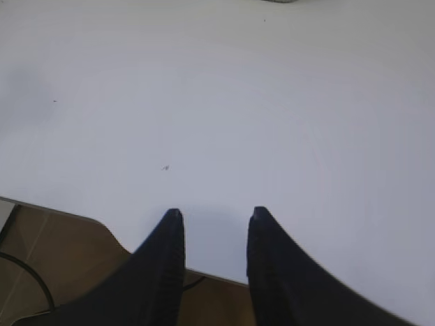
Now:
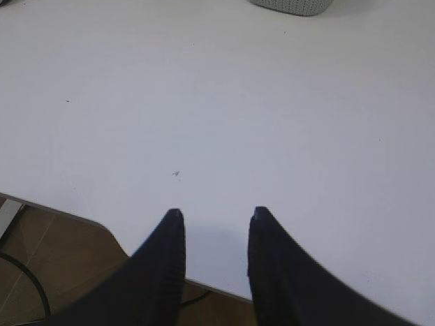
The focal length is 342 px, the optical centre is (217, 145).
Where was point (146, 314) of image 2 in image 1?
on the gripper
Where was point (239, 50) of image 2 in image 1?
[221, 40]
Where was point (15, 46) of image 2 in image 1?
out of view
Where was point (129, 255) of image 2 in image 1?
[123, 247]
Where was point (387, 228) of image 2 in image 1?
[367, 207]
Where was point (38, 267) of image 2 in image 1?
[38, 261]
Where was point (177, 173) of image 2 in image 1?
[166, 167]
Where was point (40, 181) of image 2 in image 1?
[32, 182]
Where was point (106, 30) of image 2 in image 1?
[87, 26]
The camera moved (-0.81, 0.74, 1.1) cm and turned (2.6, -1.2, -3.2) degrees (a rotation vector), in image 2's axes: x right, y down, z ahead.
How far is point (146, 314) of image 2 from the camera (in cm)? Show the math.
Same point in image 1: it moves with the camera, so can't triangulate
Depth ≈ 6.3 cm
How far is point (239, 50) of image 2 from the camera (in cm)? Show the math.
Same point in image 1: (221, 40)
Lens distortion: small
Corrected for the turn = (221, 40) rotated by (-2.6, 1.2, 3.2) degrees = (233, 57)
Disparity in y = 57 - 50 = 7 px, too small to triangulate
Depth ≈ 46.5 cm
